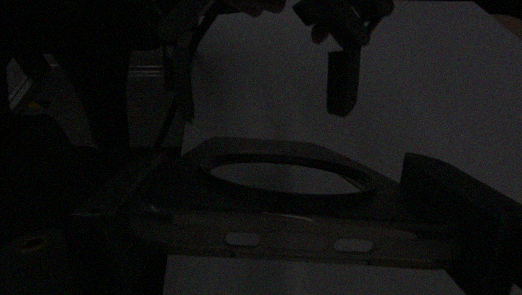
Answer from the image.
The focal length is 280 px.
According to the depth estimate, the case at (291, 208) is 6.5 centimetres from the camera.
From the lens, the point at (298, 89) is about 33.0 centimetres away.
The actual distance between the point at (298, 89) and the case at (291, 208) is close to 28.0 centimetres.
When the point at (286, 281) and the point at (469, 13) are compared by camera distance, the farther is the point at (469, 13).
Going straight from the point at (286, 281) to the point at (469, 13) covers 57.5 centimetres.
